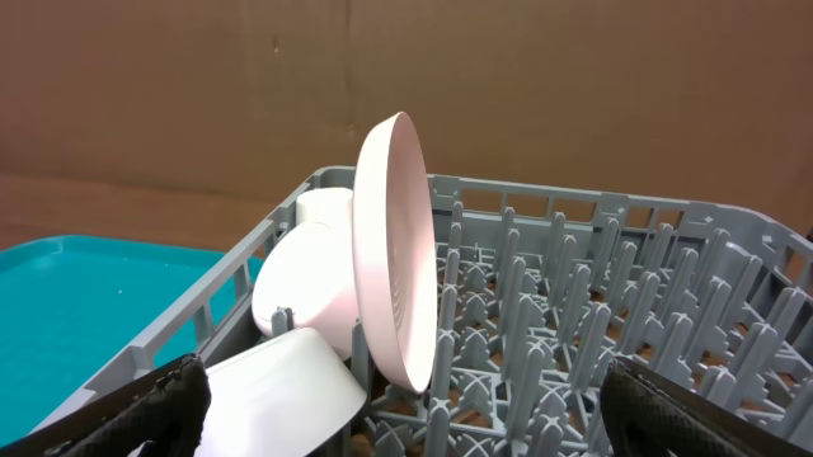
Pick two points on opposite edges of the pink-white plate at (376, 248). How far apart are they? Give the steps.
Real size ≈ 14.9 cm
Edges: (384, 120), (403, 386)
Size in the image = √((403 - 384)² + (386 - 120)²) = 267 px
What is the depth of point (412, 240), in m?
0.356
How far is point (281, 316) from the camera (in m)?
0.260
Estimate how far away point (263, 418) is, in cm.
16.8
